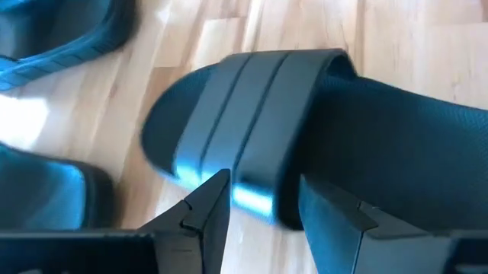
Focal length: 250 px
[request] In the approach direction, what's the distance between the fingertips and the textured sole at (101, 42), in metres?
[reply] 0.168 metres.
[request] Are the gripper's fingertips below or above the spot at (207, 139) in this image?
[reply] Below.
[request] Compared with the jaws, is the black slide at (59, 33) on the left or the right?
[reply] Left.
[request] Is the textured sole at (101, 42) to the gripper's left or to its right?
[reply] Left.
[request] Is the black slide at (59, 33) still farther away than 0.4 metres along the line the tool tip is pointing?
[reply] No.
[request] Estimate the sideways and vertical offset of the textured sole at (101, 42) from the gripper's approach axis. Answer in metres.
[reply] 0.157 metres to the left / 0.063 metres up.
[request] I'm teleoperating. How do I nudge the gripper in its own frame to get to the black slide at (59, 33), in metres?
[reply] 0.236 metres to the left / 0.076 metres up / 0.224 metres forward.
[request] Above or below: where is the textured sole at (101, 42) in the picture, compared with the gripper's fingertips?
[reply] Above.
